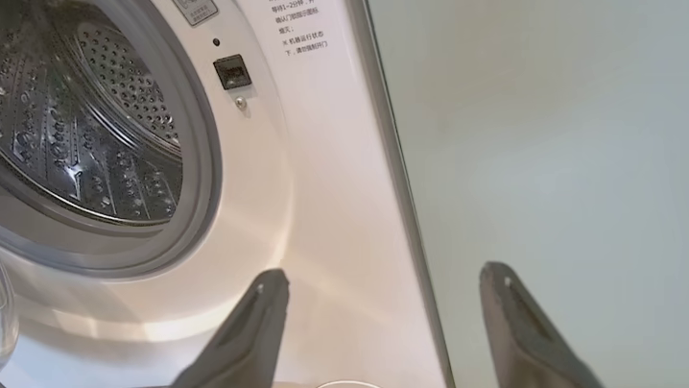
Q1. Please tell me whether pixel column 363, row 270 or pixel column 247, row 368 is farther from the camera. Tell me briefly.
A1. Pixel column 363, row 270 is deeper.

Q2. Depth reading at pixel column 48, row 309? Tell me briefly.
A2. Pixel column 48, row 309 sits about 52.7 cm away.

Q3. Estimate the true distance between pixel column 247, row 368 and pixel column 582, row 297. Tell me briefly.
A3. 37.5 cm

